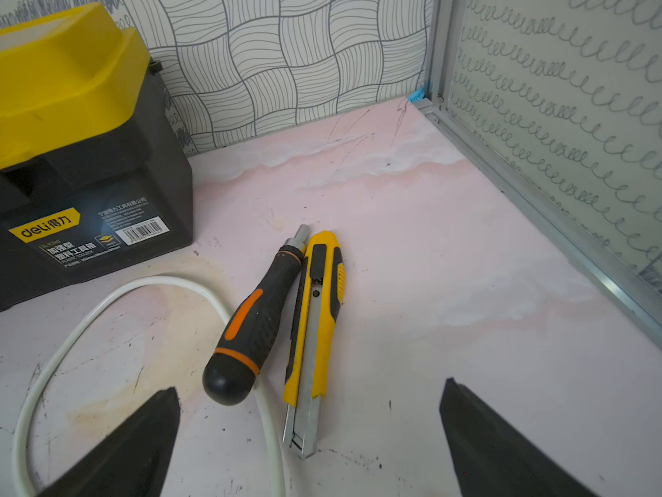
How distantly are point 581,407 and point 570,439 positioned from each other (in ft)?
0.065

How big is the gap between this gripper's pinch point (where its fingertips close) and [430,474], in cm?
11.1

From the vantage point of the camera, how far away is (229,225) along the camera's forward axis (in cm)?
29.8

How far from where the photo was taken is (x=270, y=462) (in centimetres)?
16.3

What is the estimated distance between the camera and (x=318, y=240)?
246 mm

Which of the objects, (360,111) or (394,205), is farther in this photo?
(360,111)

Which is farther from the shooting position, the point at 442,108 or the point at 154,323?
the point at 442,108

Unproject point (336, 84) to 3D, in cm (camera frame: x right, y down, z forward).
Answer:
(0.6, -23.5, 42.6)

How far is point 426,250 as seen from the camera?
251 mm

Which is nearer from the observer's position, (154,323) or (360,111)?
(154,323)

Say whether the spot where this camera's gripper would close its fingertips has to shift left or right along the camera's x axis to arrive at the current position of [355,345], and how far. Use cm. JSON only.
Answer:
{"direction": "right", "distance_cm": 2.5}

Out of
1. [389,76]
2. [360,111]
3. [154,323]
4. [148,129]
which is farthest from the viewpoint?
[389,76]

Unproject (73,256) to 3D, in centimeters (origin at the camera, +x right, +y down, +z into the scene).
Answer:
(-24.2, 0.7, 23.9)

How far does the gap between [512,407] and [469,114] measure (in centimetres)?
38.2

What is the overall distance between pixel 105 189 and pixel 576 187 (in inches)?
17.23

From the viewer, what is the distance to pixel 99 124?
169mm

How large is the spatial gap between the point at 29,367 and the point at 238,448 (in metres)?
0.208

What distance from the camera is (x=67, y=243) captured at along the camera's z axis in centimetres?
22.9

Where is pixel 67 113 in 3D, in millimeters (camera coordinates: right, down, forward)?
(-167, -79, 159)

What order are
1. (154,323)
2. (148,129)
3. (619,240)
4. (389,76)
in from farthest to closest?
(389,76), (619,240), (154,323), (148,129)

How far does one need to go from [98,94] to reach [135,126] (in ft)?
0.088

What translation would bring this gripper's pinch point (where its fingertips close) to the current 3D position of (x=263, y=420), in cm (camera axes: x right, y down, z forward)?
(-3.5, 5.2, 7.8)

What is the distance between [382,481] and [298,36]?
44.8 centimetres

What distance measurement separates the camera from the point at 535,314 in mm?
209

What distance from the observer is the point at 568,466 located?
0.521 ft

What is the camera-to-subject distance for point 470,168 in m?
0.309

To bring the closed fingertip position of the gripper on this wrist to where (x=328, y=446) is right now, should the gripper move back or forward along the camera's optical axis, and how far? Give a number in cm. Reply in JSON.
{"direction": "forward", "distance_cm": 7.5}
